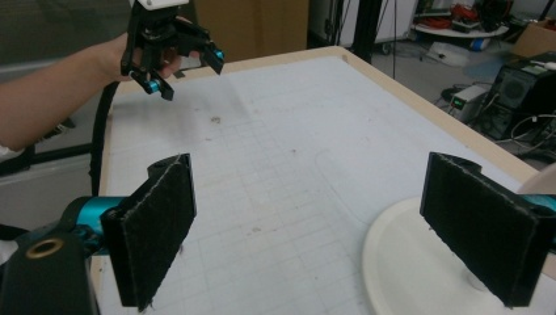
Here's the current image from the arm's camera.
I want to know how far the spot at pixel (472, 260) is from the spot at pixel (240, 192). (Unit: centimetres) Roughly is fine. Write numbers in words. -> Thirty-one centimetres
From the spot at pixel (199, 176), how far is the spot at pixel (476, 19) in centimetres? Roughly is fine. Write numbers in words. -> Three hundred seven centimetres
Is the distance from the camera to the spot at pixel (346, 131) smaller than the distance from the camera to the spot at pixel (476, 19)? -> Yes
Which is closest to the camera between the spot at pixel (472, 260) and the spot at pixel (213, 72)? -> The spot at pixel (472, 260)
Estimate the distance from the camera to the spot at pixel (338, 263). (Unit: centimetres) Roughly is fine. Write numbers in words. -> Twenty-nine centimetres
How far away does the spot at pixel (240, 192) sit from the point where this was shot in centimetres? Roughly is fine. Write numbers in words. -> Thirty-six centimetres
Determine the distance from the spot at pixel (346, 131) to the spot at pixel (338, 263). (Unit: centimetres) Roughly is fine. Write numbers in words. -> Twenty-three centimetres
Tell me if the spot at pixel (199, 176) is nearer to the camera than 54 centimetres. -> Yes
